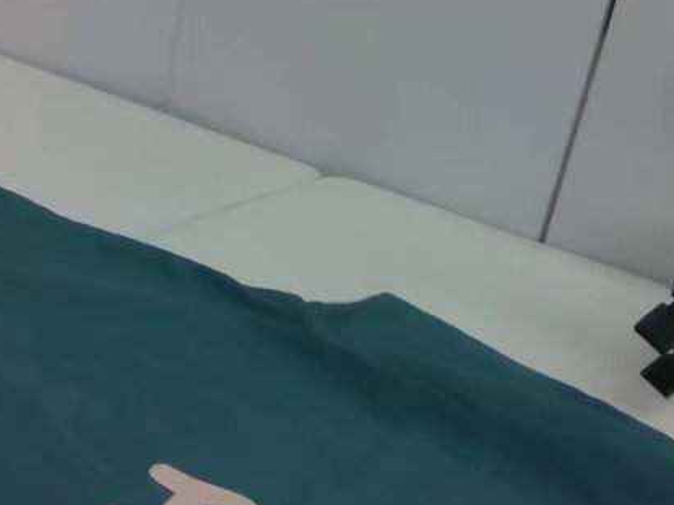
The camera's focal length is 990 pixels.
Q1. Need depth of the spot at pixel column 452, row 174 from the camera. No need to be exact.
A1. ~34 inches.

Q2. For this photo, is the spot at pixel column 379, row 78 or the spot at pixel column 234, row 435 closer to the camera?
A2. The spot at pixel column 234, row 435.

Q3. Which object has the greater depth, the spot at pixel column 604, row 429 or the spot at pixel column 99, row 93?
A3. The spot at pixel column 99, row 93.

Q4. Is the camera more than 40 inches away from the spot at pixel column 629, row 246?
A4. Nope.

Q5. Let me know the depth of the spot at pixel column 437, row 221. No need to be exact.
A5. ~32 inches.

